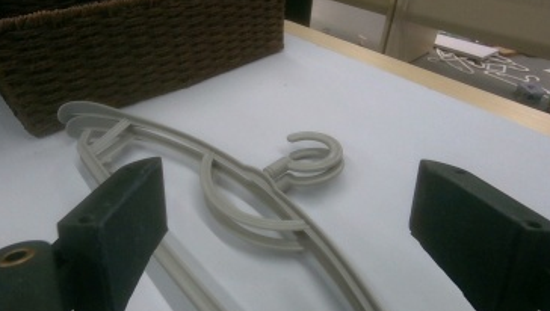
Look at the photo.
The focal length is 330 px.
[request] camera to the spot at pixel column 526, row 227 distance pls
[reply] 6.7 cm
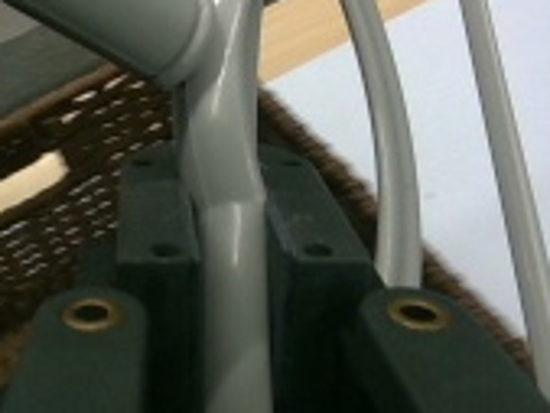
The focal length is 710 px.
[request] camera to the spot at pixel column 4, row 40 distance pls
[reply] 157.8 cm
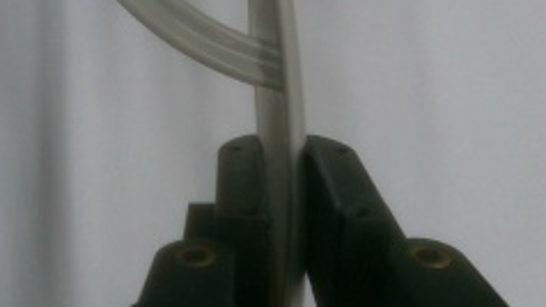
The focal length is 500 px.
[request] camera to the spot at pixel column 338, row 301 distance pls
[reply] 7.8 cm
